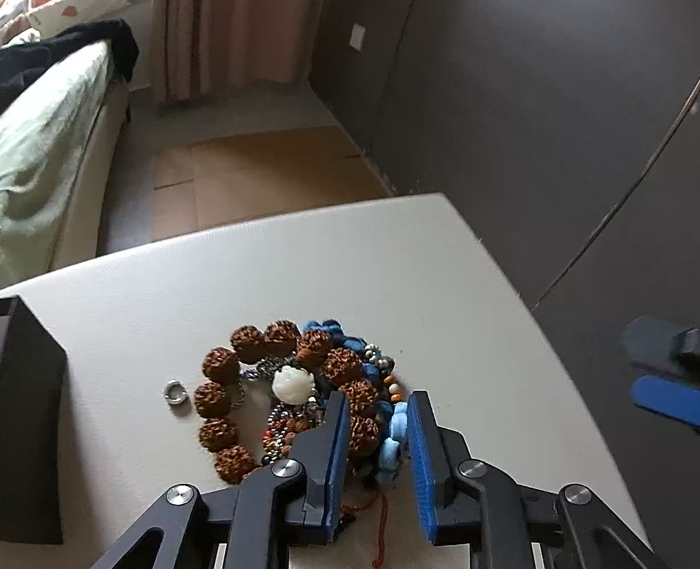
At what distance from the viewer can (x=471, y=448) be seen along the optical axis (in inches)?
6.44

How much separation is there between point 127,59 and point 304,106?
2.458ft

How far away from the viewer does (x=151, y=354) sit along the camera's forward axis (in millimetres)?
170

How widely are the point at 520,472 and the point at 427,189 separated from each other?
792mm

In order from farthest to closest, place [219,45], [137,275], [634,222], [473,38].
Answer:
[219,45] > [473,38] > [634,222] > [137,275]

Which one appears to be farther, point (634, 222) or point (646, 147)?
point (634, 222)

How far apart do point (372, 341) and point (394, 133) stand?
2.881 feet

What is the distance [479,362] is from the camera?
0.197 m

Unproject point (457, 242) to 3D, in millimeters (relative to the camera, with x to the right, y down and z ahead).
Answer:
(82, -33, 257)

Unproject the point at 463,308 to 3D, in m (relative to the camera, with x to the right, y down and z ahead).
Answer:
(0.074, 0.015, 0.221)

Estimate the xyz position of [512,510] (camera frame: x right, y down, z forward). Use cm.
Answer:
(3.4, 4.7, 5.6)

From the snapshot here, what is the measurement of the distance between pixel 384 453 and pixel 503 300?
149 mm

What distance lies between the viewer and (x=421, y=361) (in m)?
0.193

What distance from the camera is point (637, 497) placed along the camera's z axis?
384 mm

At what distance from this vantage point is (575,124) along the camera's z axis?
0.440 metres

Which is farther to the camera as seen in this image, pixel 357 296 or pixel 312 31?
pixel 312 31

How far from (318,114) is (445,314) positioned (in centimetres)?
128.3

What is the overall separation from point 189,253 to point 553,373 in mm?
254

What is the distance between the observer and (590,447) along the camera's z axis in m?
0.166

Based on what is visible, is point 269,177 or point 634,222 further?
point 269,177

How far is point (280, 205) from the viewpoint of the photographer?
0.906m

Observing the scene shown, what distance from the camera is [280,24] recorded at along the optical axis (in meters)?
1.099

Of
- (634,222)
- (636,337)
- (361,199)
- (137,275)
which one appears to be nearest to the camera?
(636,337)
